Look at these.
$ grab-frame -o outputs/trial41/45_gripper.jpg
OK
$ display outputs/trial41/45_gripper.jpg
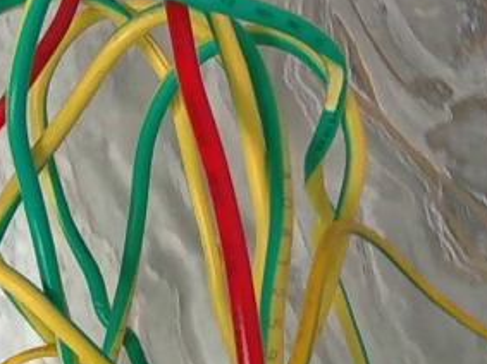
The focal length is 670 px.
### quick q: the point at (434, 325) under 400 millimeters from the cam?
yes

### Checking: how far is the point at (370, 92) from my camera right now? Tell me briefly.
It's 153 millimeters away.

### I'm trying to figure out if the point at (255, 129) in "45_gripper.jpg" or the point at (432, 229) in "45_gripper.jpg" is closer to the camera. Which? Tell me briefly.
The point at (255, 129) in "45_gripper.jpg", I think.

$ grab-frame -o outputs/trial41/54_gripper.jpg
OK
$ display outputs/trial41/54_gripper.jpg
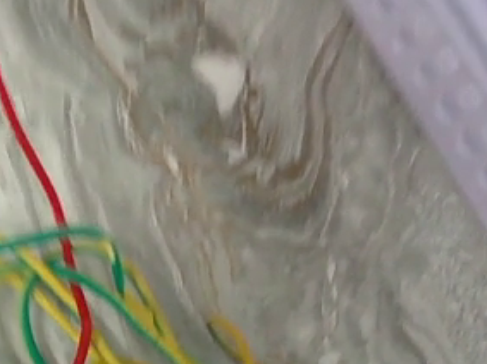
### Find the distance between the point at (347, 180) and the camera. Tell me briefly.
It's about 246 millimeters away.

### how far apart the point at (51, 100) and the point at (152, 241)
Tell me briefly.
roughly 55 millimeters

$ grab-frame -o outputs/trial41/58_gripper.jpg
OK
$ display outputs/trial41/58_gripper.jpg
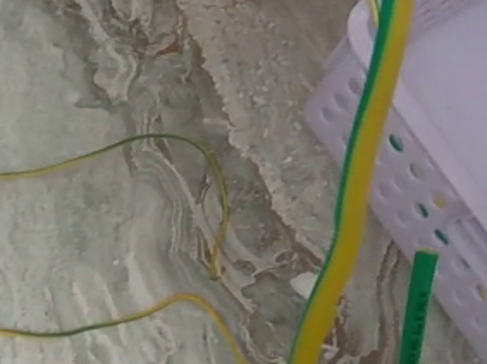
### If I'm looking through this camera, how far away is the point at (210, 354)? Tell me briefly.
281 millimeters or so.

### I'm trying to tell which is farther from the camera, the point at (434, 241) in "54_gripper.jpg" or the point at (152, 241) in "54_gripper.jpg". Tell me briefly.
The point at (434, 241) in "54_gripper.jpg", by depth.

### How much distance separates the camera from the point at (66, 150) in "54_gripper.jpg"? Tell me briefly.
It's about 213 millimeters away.

